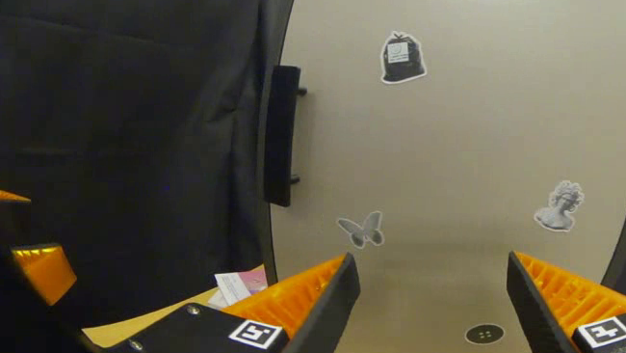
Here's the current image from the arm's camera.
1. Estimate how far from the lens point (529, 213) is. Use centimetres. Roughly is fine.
About 21 centimeters
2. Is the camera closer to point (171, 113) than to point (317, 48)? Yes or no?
No
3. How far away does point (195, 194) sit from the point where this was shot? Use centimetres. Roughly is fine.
About 108 centimeters
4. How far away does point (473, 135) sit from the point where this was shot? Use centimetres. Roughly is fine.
About 22 centimeters
